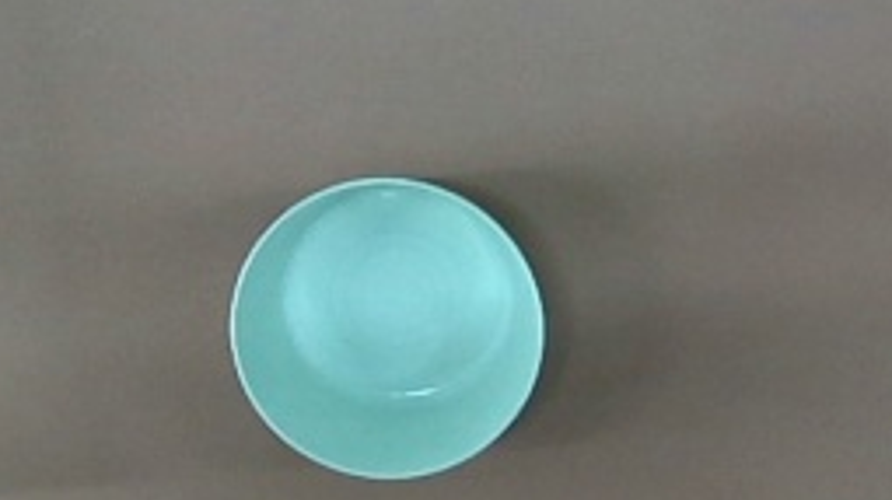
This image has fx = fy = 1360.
Find the true width of the pale mint-green glossy bowl at (x=390, y=330). Reply in plain English.
=> About 12.4cm.
Depth estimate for the pale mint-green glossy bowl at (x=390, y=330), please. Reply in plain English.
=> About 56.5cm from the camera.
